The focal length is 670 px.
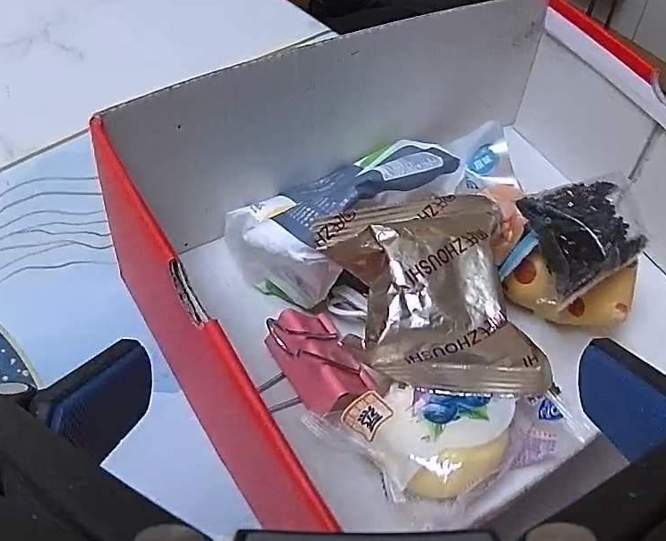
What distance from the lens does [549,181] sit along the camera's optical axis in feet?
1.376

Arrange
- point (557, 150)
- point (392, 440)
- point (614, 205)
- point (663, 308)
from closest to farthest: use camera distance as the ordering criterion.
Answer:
point (392, 440) < point (614, 205) < point (663, 308) < point (557, 150)

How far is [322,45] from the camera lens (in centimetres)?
30.8

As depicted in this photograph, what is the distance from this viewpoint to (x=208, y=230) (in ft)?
1.171

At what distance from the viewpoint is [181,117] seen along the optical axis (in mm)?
290

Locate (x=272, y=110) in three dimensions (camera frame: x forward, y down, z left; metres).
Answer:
(0.320, -0.078, 0.030)

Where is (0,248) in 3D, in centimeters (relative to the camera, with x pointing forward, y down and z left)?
(35.0, -0.8, 19.1)

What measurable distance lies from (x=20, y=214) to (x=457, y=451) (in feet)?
0.912

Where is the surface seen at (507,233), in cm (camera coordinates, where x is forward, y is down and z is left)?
(33.6, -1.8, -9.0)

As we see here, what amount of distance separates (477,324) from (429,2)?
14.85 inches

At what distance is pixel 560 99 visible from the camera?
39.8cm

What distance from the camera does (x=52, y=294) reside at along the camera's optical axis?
336 millimetres

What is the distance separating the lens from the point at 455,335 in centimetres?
26.3

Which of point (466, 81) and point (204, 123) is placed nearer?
point (204, 123)

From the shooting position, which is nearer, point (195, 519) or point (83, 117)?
point (195, 519)

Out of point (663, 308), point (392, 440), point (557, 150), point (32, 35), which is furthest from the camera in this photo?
point (32, 35)

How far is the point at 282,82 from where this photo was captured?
31.1 centimetres

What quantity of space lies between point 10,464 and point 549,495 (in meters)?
0.264

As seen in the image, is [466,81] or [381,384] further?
[466,81]

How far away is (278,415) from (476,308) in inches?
4.16

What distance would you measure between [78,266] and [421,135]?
217 mm

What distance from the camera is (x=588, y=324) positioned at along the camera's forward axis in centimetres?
32.4

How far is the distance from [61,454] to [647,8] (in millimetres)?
2033
